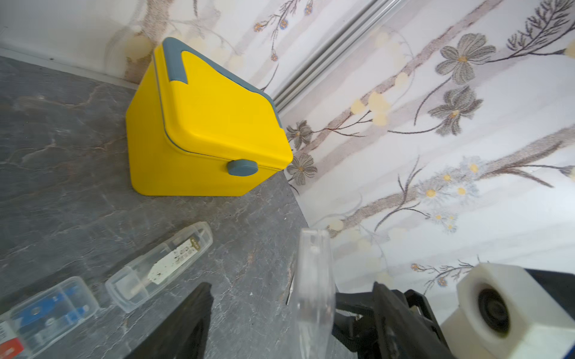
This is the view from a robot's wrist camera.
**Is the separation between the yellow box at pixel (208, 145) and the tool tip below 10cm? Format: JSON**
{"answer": false}

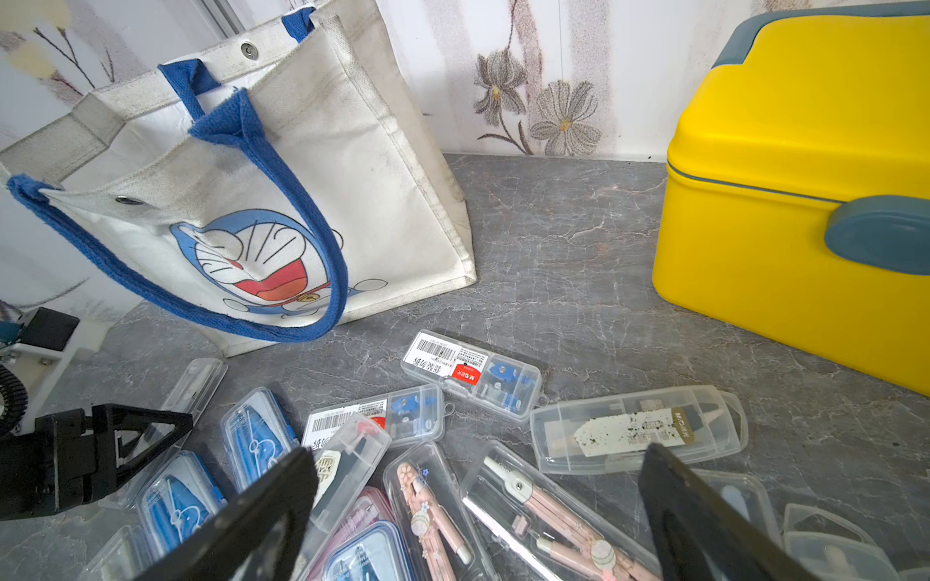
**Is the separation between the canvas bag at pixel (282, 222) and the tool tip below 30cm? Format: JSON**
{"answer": true}

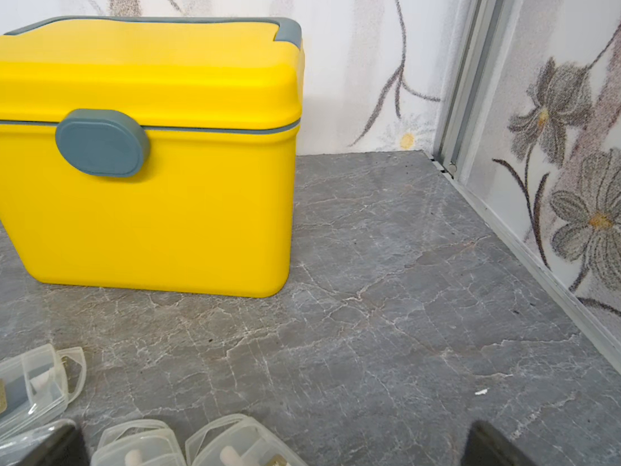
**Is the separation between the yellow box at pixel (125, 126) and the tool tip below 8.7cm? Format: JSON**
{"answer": false}

